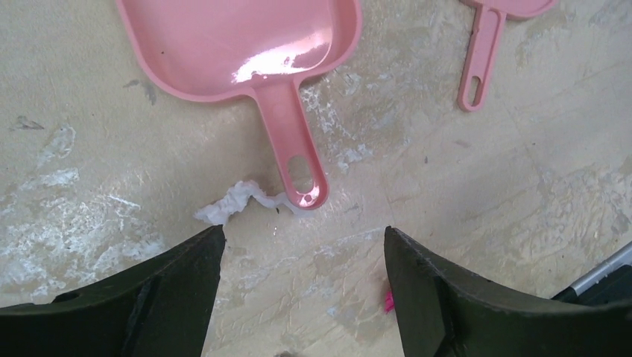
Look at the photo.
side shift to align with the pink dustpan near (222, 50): Left: 2.3 inches.
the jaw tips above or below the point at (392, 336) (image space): Above.
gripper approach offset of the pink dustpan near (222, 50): 5.0 inches.
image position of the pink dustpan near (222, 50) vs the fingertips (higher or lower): Higher.
